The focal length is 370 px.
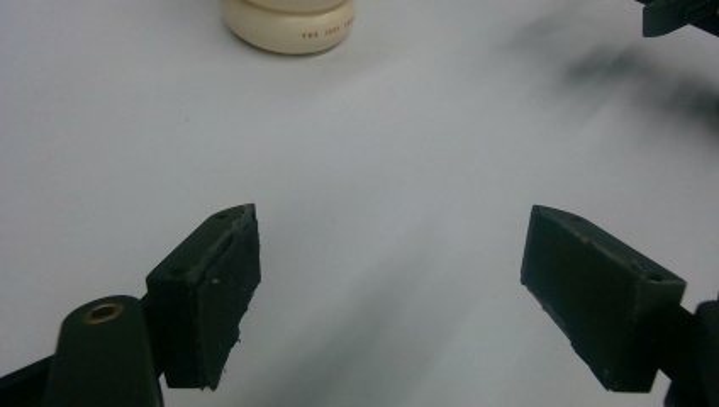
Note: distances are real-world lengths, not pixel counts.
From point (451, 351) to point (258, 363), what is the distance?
0.087 m

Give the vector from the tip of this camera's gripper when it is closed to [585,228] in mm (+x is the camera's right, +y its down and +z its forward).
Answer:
(42, -2, -30)

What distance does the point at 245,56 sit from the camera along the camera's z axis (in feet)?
0.872

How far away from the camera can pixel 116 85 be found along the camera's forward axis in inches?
9.02

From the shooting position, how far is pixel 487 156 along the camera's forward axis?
24.9 centimetres

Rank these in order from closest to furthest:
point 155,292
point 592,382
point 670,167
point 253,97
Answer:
point 155,292
point 592,382
point 253,97
point 670,167

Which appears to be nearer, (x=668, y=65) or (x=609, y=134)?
(x=609, y=134)

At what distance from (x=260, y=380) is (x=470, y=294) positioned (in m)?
0.108

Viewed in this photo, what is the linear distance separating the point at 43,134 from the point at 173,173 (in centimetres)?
7.5

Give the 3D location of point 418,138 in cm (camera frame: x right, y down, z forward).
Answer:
(3.9, -4.4, 24.8)

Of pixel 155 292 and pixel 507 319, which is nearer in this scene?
pixel 155 292

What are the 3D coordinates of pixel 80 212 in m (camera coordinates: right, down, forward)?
(-0.136, 0.004, 0.178)

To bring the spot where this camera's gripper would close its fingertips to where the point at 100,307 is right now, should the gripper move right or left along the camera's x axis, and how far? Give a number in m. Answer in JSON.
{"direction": "left", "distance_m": 0.055}

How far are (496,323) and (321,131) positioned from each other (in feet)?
0.493

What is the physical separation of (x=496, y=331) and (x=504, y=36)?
28.7cm

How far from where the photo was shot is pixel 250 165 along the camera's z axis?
0.692 feet

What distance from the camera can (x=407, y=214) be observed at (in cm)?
21.0

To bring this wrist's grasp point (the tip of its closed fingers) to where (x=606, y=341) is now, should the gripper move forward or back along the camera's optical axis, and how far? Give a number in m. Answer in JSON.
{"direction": "back", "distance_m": 0.042}

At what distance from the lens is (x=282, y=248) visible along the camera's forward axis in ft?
0.608

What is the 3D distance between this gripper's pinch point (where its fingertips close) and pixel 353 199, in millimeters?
98

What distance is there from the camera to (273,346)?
0.519 ft

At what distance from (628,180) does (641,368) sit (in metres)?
0.241

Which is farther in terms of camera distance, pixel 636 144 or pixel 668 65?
pixel 668 65

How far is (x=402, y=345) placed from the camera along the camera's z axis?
0.552 ft

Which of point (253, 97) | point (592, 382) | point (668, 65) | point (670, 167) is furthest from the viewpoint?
point (668, 65)

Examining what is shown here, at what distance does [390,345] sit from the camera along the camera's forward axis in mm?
167

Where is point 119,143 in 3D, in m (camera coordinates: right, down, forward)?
(-0.135, -0.034, 0.205)
